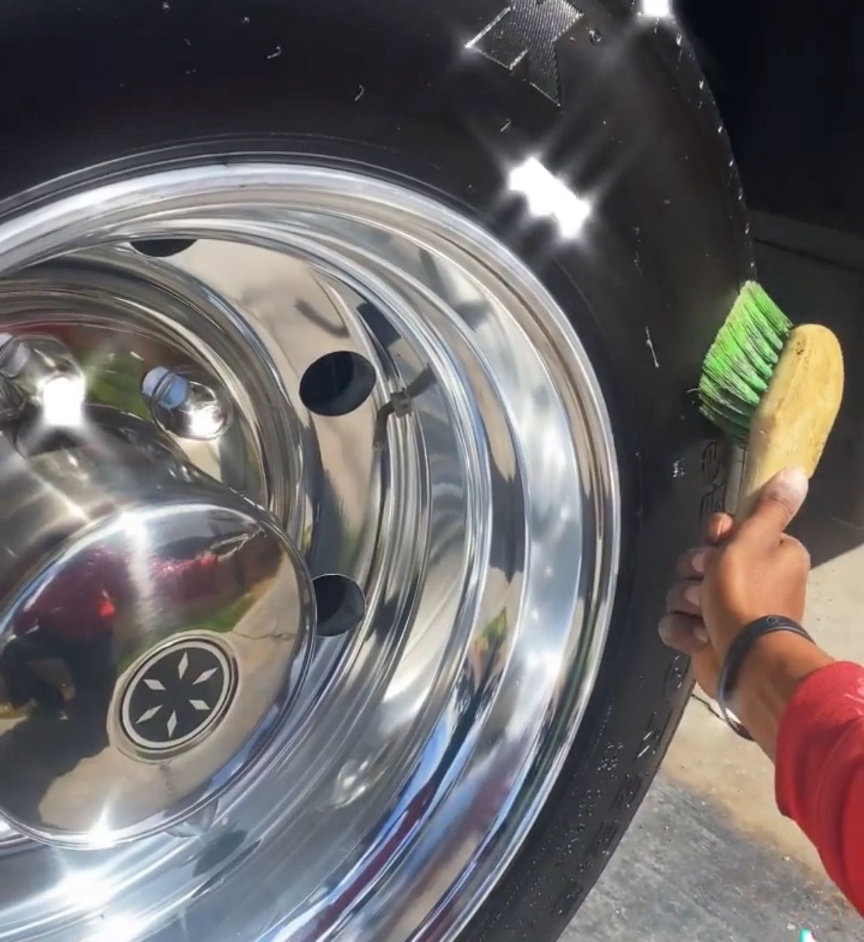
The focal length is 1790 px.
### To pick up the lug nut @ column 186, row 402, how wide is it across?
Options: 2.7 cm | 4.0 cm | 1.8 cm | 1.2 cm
4.0 cm

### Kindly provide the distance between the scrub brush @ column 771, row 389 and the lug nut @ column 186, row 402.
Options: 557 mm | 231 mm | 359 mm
359 mm

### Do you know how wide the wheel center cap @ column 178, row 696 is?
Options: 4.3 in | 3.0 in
3.0 in

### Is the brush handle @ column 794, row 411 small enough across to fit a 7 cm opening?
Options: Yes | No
Yes

